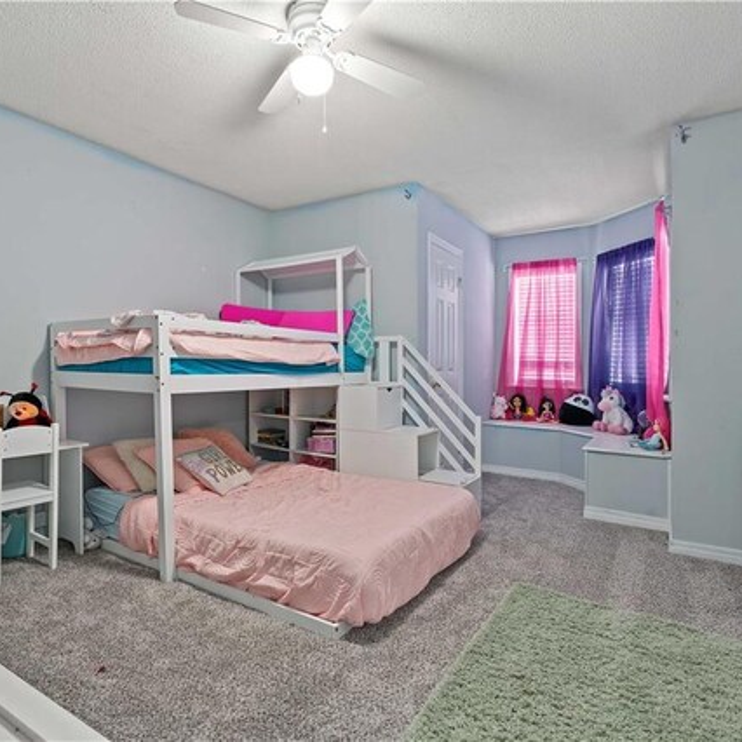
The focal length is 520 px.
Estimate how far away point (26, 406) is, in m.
2.836
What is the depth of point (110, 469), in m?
3.182
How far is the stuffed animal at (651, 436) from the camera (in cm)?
376.8
